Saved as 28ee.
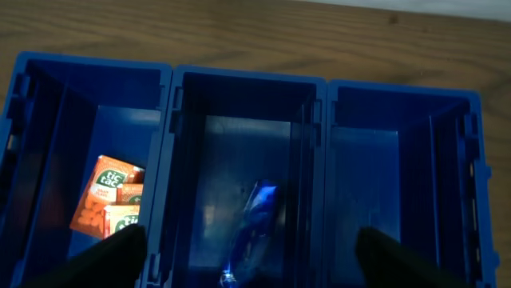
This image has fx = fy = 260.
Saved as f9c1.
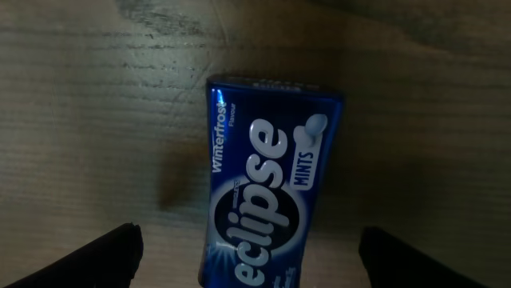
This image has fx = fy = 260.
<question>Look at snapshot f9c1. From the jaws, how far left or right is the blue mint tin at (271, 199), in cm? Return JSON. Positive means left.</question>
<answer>{"left_cm": -0.5}</answer>
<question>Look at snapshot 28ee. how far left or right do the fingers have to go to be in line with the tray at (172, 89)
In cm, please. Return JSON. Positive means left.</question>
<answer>{"left_cm": 5.4}</answer>
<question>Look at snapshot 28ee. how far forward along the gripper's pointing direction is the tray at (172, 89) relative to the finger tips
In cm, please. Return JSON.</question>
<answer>{"result_cm": 8.9}</answer>
